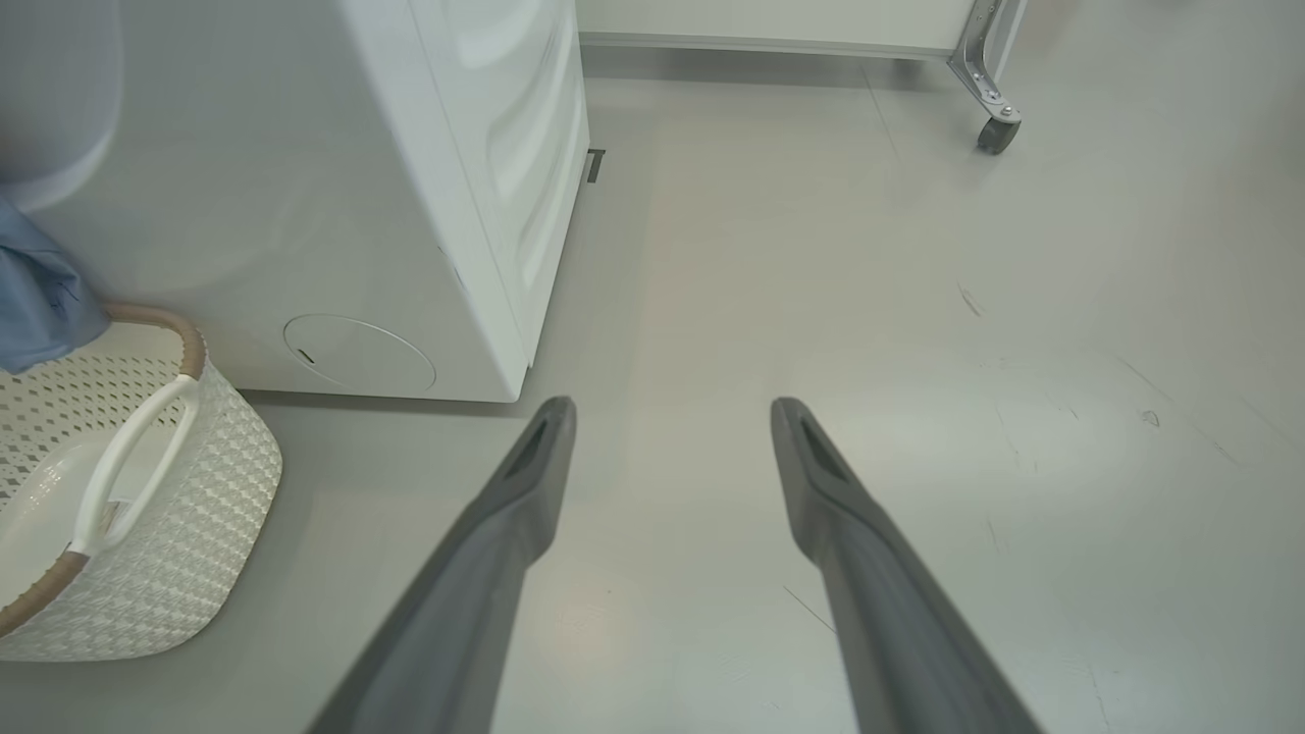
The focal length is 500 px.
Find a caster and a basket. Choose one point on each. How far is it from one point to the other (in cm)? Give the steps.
Caster: at (999, 130), depth ≈ 70.8 cm
Basket: at (115, 462), depth ≈ 25.8 cm
Difference in the image plane ≈ 91.3 cm
Depth difference = 70.8 - 25.8 = 45.0 cm
Distance = √(difference in the image plane² + depth difference²) = √(91.3² + 45.0²) = 101.8 cm
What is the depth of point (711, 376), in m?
0.508
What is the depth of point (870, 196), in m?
0.679
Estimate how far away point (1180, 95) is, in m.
0.884
